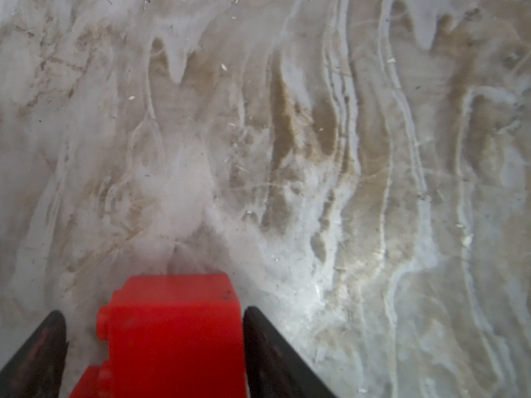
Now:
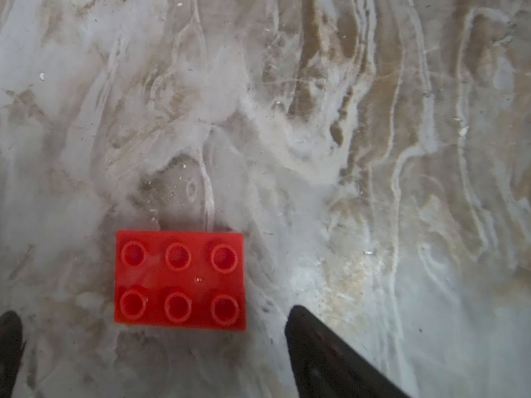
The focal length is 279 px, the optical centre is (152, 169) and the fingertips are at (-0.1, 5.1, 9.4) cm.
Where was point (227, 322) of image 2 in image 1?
out of view
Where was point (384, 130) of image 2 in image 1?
[373, 241]
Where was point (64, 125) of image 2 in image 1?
[13, 246]
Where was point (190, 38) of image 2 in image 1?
[145, 137]
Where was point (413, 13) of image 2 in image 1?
[400, 97]
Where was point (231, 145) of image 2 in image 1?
[199, 266]
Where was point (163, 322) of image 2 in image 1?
out of view
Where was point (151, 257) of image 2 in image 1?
out of view
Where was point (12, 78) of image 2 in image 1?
out of view
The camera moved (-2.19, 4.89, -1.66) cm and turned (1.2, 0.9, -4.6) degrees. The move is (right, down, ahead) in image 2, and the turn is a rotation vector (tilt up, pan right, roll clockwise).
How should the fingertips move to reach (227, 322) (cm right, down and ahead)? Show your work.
In image 1: out of view, so can't triangulate
Estimated depth ≈ 9.7 cm
Right of the camera ≈ 2.6 cm
Down from the camera ≈ 5.0 cm
From the fingertips = (right, down, depth) − fingertips = (2.6, 5.0, 9.7) − (-0.1, 5.1, 9.4) = (2.7, -0.1, 0.3) cm
Is that point where the fingertips would close? maybe
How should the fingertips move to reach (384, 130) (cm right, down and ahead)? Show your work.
In image 1: (373, 241)
Lens distortion: small
With the camera's turn undone = (373, 241) rotated by (-1.2, -0.9, 4.6) degrees = (361, 264)
Shift in y = 264 − 130 = 134 px
Pixels from centre = 264 − 169 = 95 px
Depth = (focal length × move down − pixels from centre × move ahead) / shift = (279 × 4.89 − 95 × (-1.66)) / 134 = (1364.31 − (-157.7)) / 134 = 1522.01 / 134 = 11.4 cm
Right of the camera = (x − centre x) × depth / focal length = (384 − 152) × 11.4 / 279 = 9.5 cm
Down from the camera = (y − centre y) × depth / focal length = (130 − 169) × 11.4 / 279 = -1.6 cm
From the fingertips = (right, down, depth) − fingertips = (9.5, -1.6, 11.4) − (-0.1, 5.1, 9.4) = (9.6, -6.7, 2.0) cm
Is that point where the fingertips would close? no
